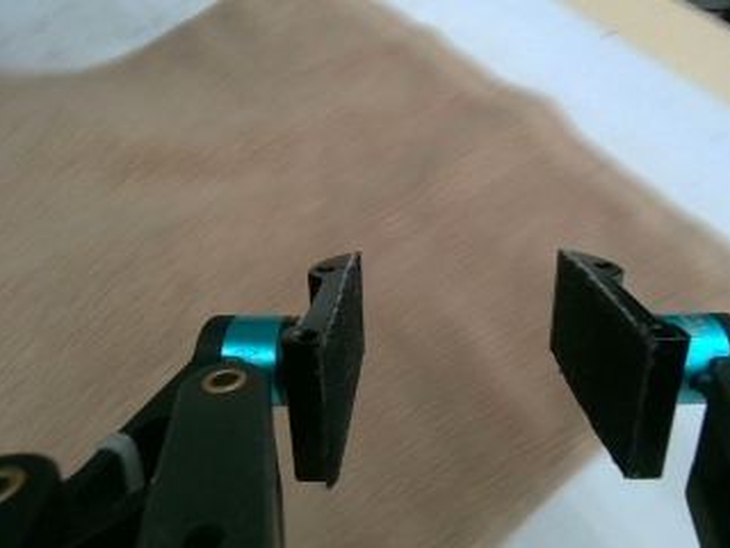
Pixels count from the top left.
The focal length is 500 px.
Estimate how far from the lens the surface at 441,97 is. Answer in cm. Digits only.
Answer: 25.4
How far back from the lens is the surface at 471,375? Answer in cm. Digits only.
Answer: 18.4
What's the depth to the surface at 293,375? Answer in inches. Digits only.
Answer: 3.1
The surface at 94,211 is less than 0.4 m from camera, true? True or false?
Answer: true
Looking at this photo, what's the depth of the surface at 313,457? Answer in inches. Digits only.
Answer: 3.2
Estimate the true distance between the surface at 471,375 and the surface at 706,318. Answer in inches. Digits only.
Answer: 4.4
